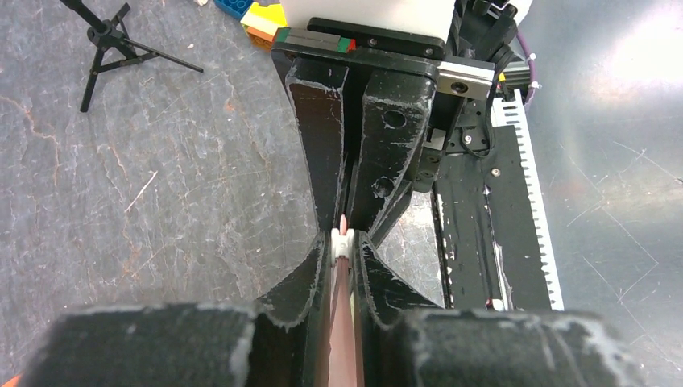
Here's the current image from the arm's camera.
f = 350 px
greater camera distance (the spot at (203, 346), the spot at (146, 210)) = The spot at (146, 210)
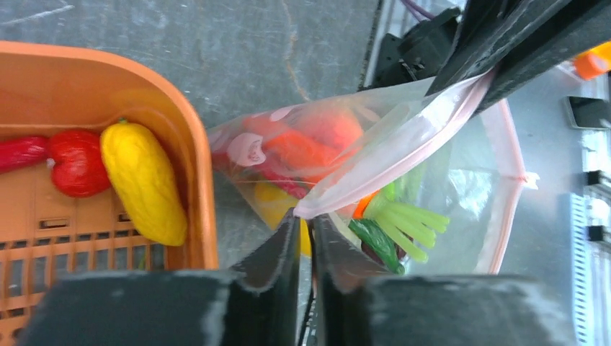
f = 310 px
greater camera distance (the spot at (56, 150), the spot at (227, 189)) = The spot at (227, 189)
